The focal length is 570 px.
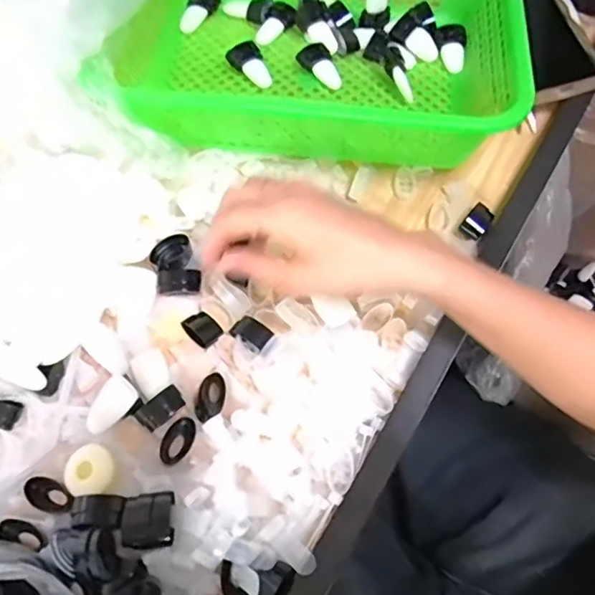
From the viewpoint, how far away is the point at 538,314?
1.175ft

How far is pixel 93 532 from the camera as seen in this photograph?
35.6cm

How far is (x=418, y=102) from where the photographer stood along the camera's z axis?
549 millimetres

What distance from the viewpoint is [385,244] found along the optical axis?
354mm

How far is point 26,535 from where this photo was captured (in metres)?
0.381

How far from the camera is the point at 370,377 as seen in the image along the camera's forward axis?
0.420m

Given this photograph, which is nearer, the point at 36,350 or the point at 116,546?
the point at 116,546

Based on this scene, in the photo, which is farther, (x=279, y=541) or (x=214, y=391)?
(x=214, y=391)

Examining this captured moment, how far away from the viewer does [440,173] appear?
0.505m

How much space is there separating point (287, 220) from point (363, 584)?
287 mm

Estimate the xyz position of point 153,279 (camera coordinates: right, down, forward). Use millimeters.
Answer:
(-116, -14, 459)

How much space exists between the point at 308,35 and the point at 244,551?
1.597 feet

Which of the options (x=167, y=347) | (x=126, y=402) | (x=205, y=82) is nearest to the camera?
(x=126, y=402)

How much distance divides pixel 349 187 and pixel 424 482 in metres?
0.279

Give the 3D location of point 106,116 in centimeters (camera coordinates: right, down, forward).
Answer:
(-14.5, -13.7, 43.1)

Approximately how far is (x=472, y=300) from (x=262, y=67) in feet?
1.101

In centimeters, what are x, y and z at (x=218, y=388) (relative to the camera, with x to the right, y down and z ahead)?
(-5.7, 6.6, 40.8)

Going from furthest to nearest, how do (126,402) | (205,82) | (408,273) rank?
(205,82) > (126,402) > (408,273)

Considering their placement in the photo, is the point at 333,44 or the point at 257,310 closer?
the point at 257,310

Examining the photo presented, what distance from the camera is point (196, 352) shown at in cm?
43.5

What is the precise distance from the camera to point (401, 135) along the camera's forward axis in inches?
17.84

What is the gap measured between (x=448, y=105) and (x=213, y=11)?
0.897 ft

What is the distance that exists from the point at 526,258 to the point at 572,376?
0.538 ft
